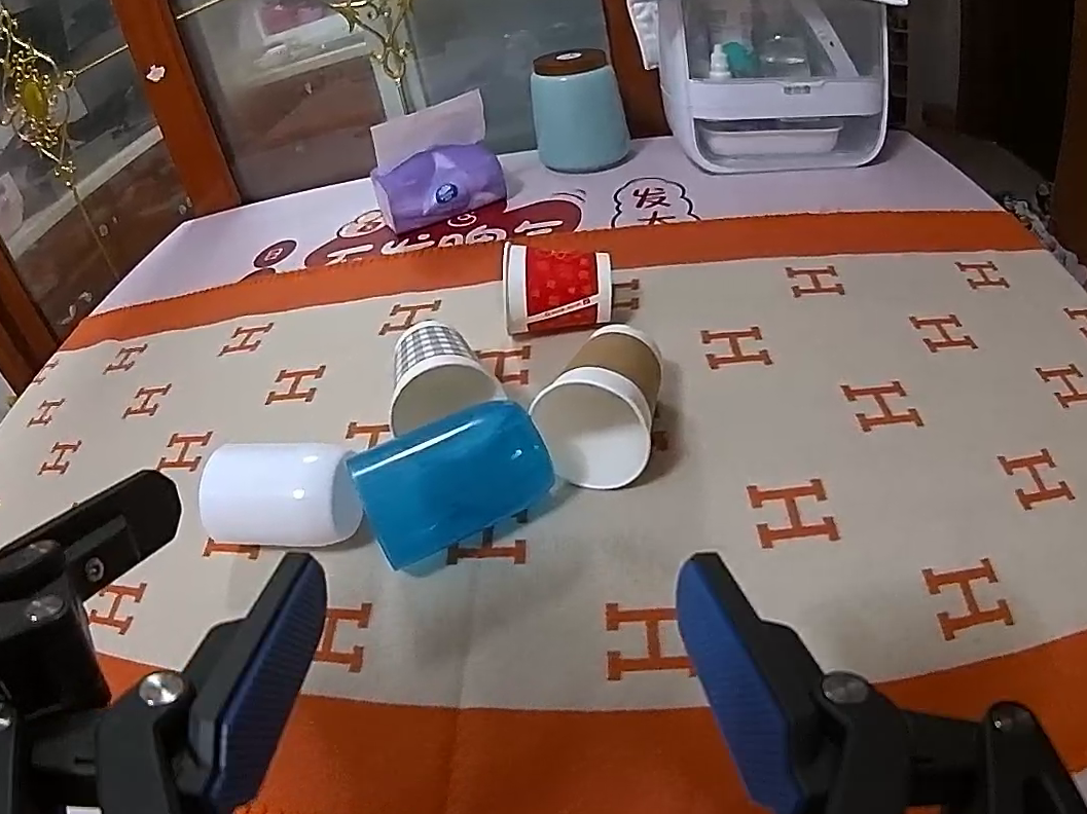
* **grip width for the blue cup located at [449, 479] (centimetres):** 6.6
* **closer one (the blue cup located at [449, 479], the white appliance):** blue cup
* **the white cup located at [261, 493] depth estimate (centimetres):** 34.4
